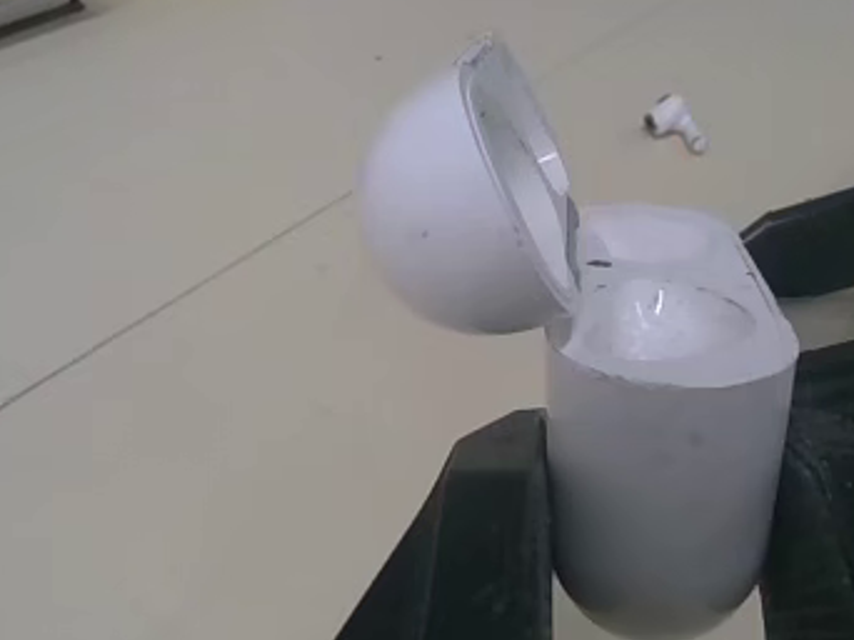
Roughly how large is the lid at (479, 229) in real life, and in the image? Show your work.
True size ≈ 2.0 cm
Opposite edges: (415, 94), (526, 329)
Apparent size = sqrt((526 - 415)^2 + (329 - 94)^2) = 260 px
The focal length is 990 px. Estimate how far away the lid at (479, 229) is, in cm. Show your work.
Depth = focal length * true size / apparent size = 990 * 2.0 / 260 = 7.6 cm
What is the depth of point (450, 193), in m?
0.072
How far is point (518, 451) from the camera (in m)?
0.083
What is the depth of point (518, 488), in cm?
7.7
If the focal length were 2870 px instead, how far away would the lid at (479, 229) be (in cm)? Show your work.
Depth = focal length * true size / apparent size = 2870 * 2.0 / 260 = 22.1 cm
